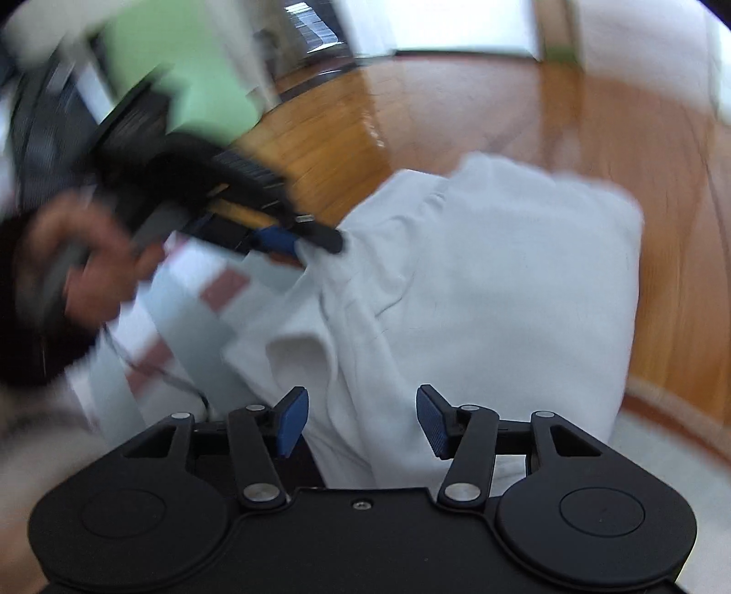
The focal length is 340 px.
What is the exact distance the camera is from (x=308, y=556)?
4.3 centimetres

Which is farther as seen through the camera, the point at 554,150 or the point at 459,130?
the point at 459,130

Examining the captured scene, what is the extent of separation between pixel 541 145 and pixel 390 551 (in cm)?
52.7

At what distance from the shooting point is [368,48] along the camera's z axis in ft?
4.28

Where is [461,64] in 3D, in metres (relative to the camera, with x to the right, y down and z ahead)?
(0.335, -0.823, 0.845)

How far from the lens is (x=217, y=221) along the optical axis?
0.773 ft

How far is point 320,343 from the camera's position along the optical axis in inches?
7.37

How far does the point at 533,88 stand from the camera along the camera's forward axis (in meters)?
0.58

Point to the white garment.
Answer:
[480, 283]

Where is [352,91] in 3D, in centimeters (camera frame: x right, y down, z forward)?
(-1.5, -68.3, 86.6)

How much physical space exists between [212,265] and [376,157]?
292 millimetres

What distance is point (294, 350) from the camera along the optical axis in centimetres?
19.2

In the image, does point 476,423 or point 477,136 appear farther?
point 477,136

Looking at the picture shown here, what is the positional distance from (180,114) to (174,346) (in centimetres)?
77.8

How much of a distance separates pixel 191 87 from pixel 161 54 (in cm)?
14.9

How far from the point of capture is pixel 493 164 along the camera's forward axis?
296 mm

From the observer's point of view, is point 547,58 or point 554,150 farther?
point 547,58

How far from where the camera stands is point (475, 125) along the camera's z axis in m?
0.49
